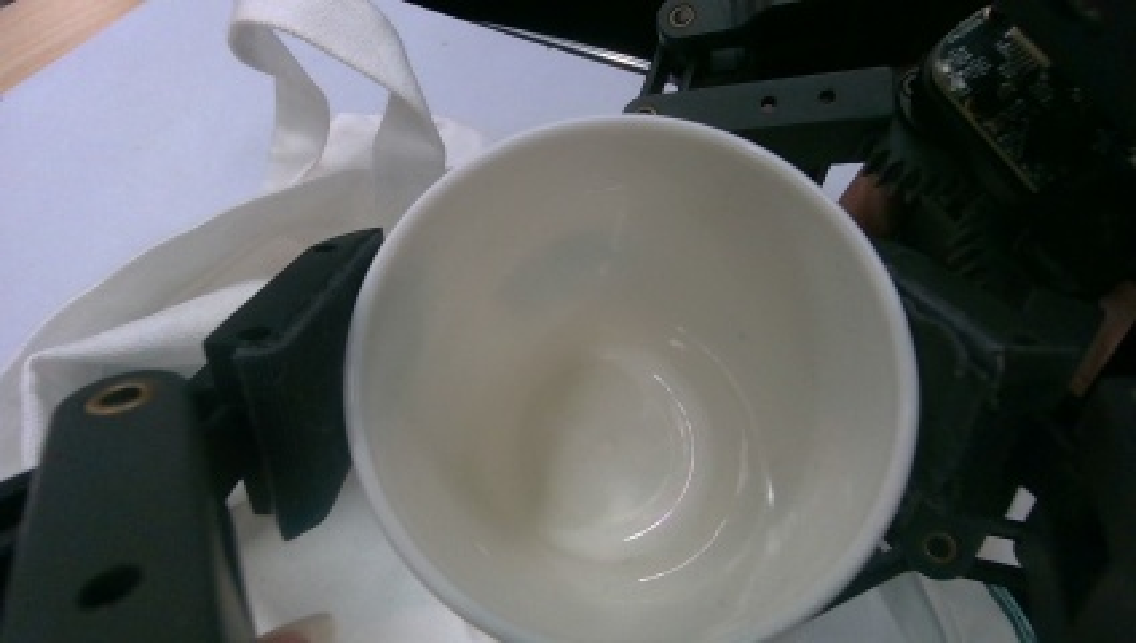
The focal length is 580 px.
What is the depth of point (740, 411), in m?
0.111
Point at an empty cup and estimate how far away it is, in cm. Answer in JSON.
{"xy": [630, 376], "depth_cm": 12.9}
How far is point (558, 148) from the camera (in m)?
0.097
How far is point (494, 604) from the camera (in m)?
0.077
